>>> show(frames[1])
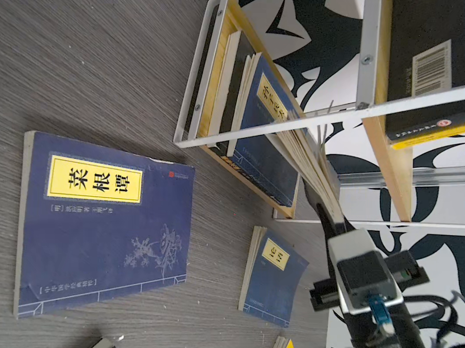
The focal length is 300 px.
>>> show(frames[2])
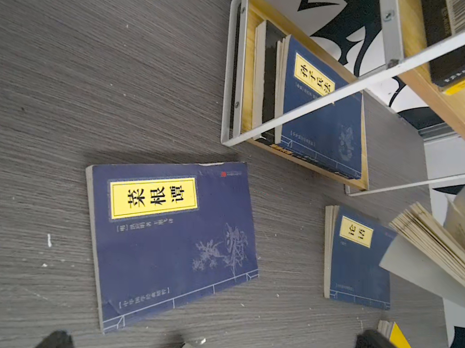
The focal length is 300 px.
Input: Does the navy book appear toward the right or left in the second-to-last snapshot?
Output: left
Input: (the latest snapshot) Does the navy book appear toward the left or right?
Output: right
